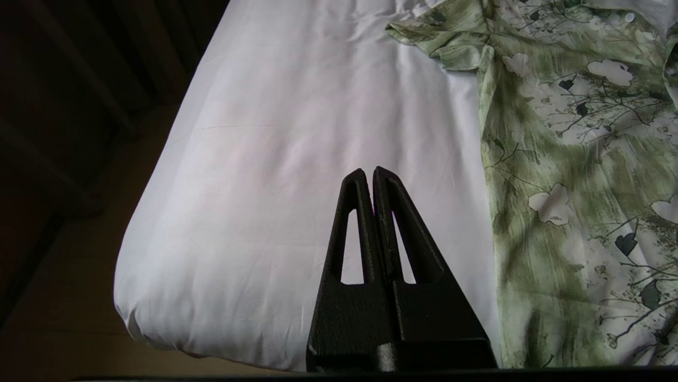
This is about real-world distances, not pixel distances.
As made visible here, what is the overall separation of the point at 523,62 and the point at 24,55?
123.4cm

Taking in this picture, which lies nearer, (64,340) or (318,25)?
(318,25)

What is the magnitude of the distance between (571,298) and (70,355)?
1170mm

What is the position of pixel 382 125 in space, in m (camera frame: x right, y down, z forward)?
(0.051, -0.085, 0.402)

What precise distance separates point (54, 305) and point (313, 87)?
108.8 cm

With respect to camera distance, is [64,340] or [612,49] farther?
[64,340]

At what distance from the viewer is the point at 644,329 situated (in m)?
0.28

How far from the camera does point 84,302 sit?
1.02m

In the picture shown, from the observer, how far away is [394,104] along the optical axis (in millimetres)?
423

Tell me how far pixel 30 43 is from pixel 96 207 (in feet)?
1.64

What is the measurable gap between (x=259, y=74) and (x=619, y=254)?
441 mm

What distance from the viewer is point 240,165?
1.220ft

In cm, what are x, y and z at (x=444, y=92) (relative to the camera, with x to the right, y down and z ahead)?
(13.6, -13.5, 44.0)

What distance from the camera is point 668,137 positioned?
376 mm

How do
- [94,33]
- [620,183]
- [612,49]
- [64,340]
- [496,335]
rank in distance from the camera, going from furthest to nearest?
[94,33] > [64,340] > [612,49] > [620,183] > [496,335]

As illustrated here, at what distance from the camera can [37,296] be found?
1033 mm

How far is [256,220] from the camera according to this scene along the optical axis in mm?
340

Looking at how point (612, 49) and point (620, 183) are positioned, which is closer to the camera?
point (620, 183)

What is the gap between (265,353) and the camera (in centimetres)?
30.0

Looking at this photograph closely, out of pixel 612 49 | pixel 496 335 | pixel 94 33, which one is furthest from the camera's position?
pixel 94 33

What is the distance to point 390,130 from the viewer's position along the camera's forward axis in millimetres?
397

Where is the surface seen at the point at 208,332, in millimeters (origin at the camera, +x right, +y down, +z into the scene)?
(-114, 118, 306)

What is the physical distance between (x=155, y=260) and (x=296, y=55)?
0.32 meters
